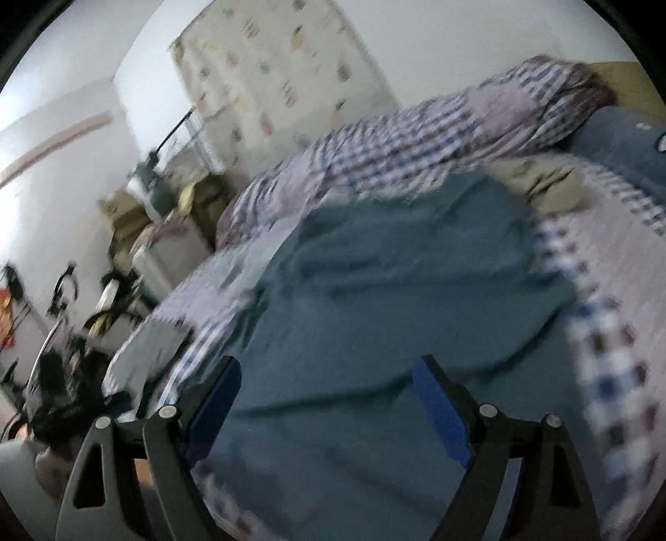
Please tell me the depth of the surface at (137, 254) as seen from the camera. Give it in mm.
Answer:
about 1194 mm
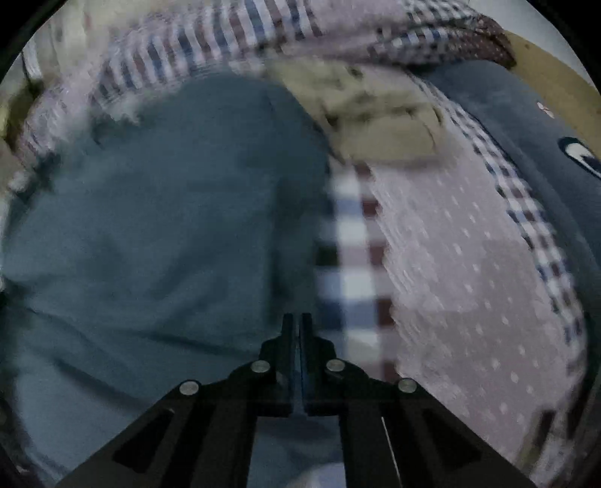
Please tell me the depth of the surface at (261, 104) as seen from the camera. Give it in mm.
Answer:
about 181 mm
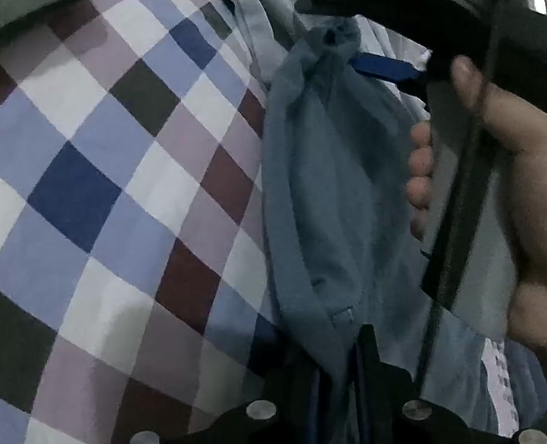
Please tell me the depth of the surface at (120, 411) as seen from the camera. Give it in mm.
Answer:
about 91 mm
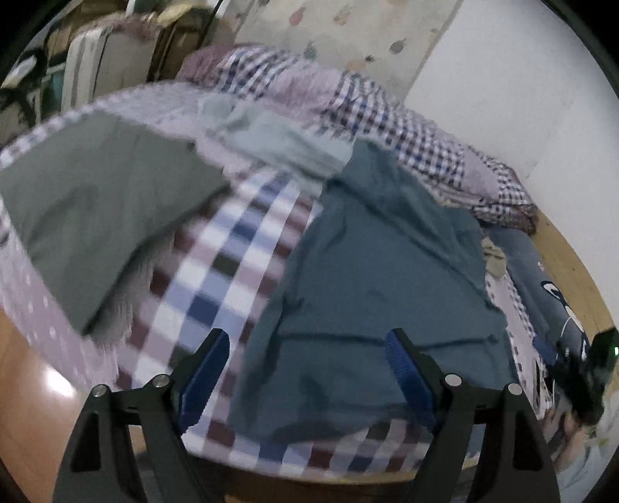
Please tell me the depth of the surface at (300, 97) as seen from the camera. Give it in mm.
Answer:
about 692 mm
